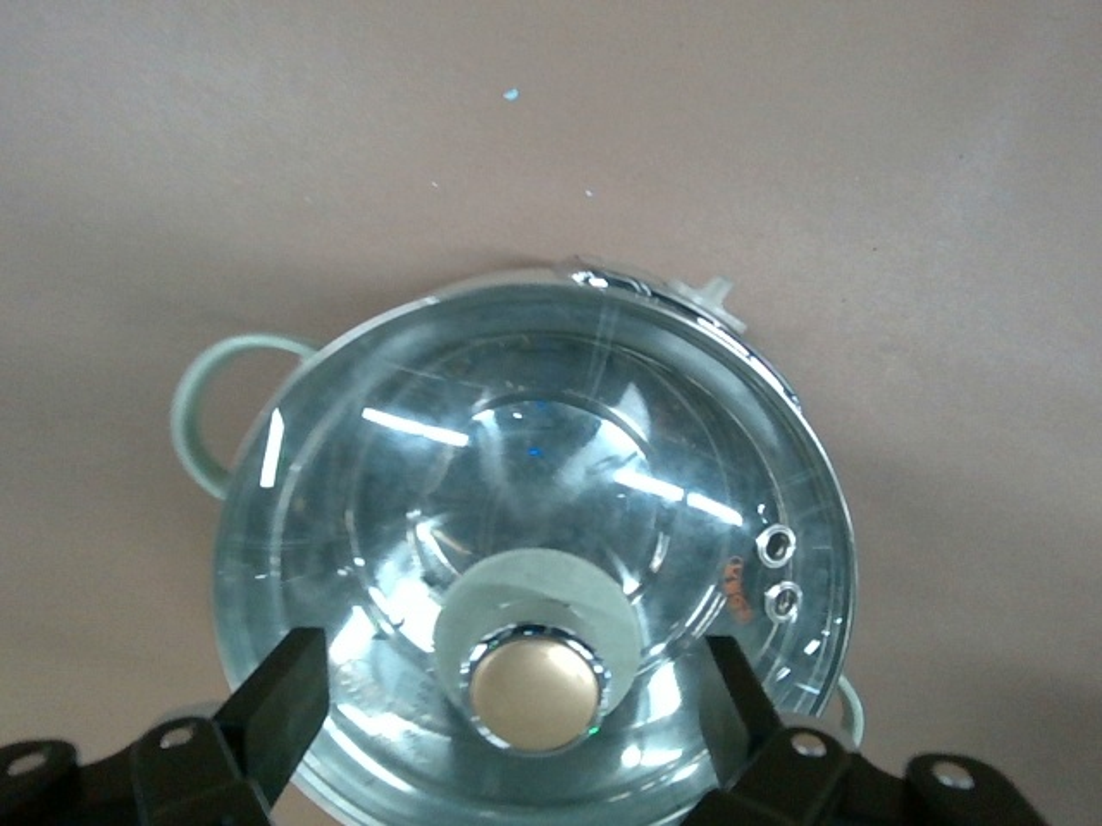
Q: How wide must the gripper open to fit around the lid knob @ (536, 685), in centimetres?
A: approx. 3.8 centimetres
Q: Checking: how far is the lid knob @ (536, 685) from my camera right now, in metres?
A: approx. 0.193 metres
